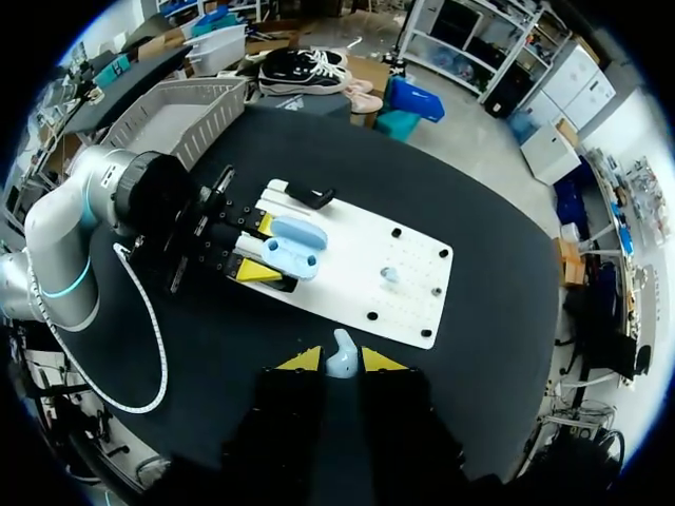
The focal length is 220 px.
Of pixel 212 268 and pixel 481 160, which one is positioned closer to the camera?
pixel 212 268

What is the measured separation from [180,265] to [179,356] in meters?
0.166

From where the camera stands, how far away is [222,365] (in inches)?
9.45

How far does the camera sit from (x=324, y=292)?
27.6 centimetres

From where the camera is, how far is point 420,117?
3.511ft

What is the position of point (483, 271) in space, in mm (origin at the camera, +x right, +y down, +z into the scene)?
(242, 12, 326)

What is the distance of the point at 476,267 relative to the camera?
12.80 inches

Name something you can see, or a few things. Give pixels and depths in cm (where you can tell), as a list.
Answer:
- white perforated plate (353, 250): 29.5 cm
- small pale blue earbud (341, 367)

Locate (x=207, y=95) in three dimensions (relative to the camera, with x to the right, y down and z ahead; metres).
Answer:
(-0.308, -0.387, 0.325)

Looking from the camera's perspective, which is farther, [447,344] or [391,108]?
[391,108]

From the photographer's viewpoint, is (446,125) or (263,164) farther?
(446,125)

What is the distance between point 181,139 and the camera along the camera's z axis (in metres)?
0.237

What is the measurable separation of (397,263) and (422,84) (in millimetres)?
2554

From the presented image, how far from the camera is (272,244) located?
17.6 cm

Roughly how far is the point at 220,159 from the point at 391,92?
116.1 centimetres

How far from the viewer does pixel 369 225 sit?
0.307 m

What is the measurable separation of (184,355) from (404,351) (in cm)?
30.7

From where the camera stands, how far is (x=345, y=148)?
1.152ft
